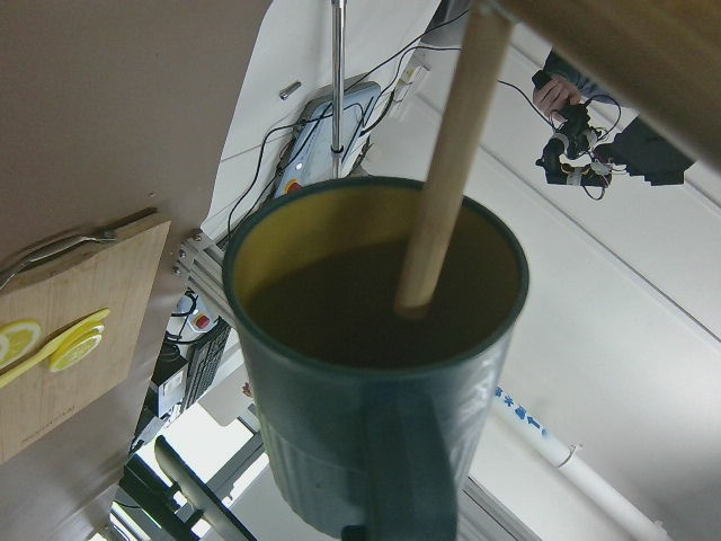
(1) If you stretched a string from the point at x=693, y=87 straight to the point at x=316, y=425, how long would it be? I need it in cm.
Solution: 9.4 centimeters.
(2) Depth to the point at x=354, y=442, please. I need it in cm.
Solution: 11.1 centimeters.
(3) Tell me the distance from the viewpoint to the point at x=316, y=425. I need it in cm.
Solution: 11.2 centimeters.
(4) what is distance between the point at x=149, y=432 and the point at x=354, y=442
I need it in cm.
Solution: 139.7 centimeters.
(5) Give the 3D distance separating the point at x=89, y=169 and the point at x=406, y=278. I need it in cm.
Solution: 36.3 centimeters.
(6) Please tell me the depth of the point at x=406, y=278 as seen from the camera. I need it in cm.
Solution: 14.5 centimeters.
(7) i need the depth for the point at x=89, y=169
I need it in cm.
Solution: 41.5 centimeters.
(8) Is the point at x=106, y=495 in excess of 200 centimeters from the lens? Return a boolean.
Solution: False
